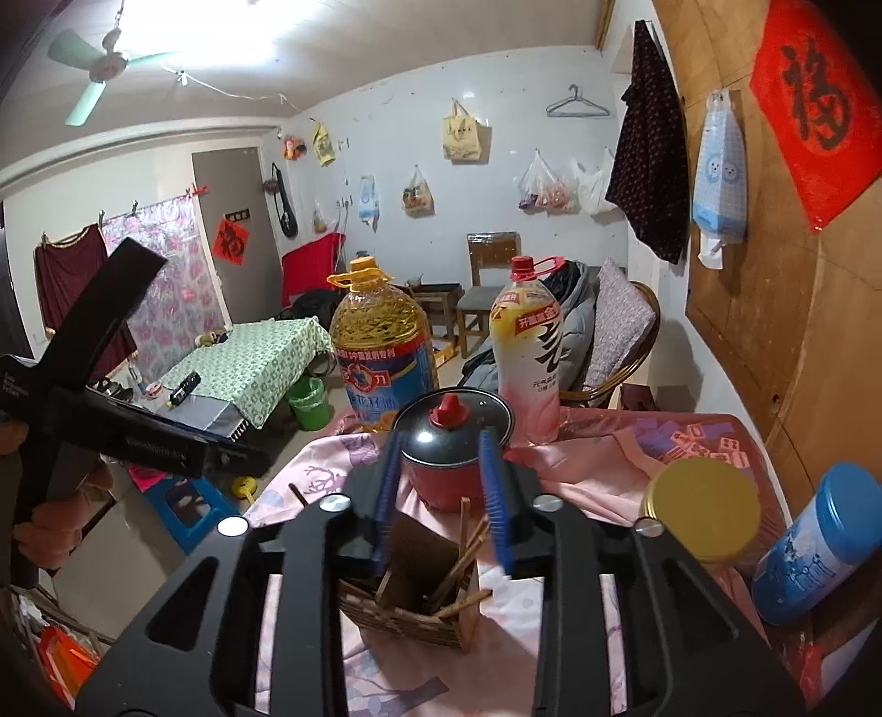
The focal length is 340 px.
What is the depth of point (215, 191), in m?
2.098
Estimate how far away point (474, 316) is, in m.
2.384
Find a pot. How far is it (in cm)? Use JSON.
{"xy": [442, 424], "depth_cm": 43.7}
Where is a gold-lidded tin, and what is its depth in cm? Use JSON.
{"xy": [705, 501], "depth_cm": 21.2}
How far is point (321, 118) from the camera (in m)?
2.229
